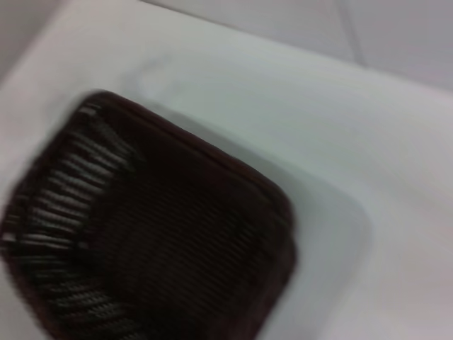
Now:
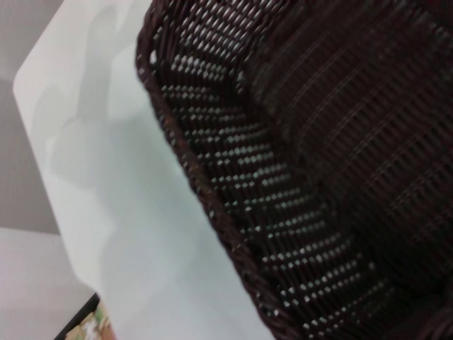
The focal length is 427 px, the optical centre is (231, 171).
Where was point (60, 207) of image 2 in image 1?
out of view
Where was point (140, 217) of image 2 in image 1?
out of view
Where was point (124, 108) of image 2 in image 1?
out of view
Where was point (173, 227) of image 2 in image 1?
out of view
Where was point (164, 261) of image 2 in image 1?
out of view
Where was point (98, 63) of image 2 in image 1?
out of view
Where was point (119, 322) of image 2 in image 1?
out of view
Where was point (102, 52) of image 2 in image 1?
out of view
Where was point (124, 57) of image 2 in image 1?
out of view
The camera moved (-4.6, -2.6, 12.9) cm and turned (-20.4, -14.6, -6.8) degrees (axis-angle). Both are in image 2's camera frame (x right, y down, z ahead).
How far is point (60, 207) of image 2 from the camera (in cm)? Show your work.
Same point in image 1: out of view, so can't triangulate
Estimated depth ≈ 51.0 cm
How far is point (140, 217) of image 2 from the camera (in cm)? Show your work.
Same point in image 1: out of view, so can't triangulate
Estimated depth ≈ 42.6 cm
